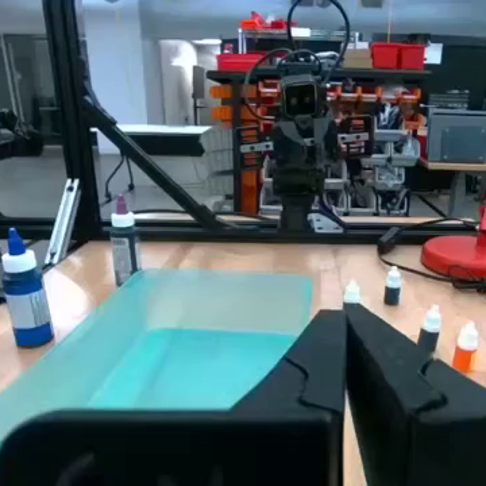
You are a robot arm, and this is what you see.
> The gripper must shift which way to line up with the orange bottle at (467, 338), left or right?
right
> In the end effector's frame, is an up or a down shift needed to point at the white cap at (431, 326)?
down
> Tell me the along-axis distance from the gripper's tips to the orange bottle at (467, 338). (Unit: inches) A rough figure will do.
10
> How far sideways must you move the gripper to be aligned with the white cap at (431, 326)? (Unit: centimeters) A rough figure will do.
12 to the right
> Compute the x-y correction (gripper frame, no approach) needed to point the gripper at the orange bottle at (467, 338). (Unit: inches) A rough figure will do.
6 to the right, 7 down
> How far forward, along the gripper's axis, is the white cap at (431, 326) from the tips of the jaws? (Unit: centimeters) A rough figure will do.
28
